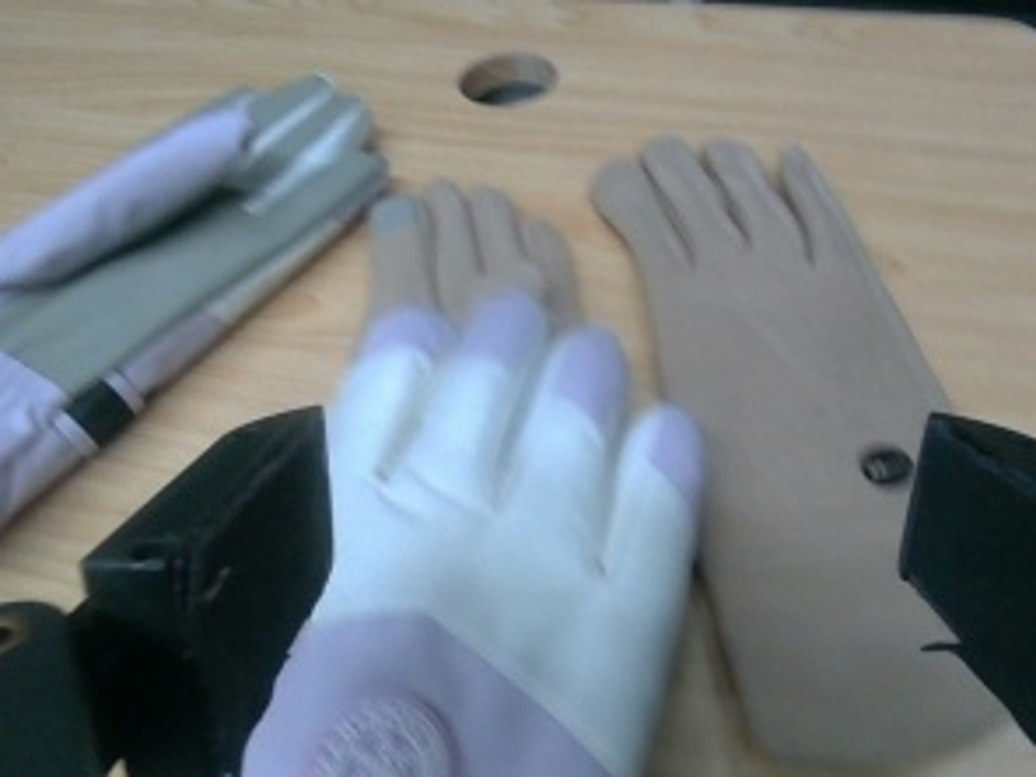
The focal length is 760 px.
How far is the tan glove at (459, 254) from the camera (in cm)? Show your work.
Actual span ≈ 7.5 cm
Edge pixels: (374, 249), (569, 261)
Span in the image = sqrt((569 - 374)^2 + (261 - 249)^2) = 195 px
Depth = focal length * actual span / span in the image = 760 * 7.5 / 195 = 29.2 cm
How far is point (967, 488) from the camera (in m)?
0.08
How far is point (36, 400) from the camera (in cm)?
24.1
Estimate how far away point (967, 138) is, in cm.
32.0
